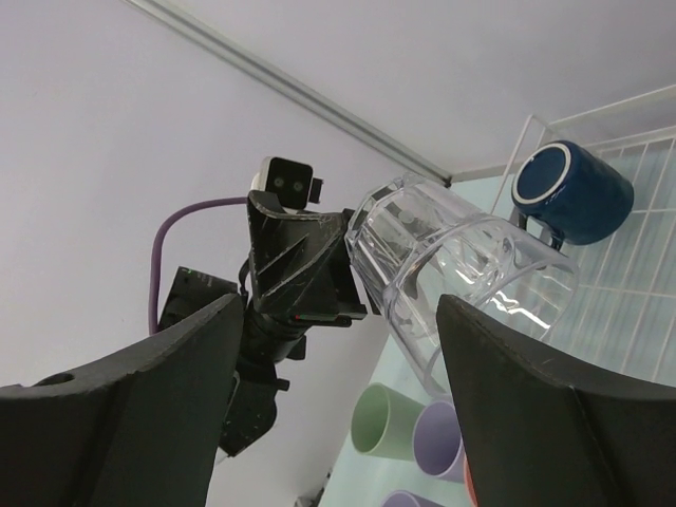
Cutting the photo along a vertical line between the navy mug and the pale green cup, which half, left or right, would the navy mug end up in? Right
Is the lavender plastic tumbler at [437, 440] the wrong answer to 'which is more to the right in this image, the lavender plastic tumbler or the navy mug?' Yes
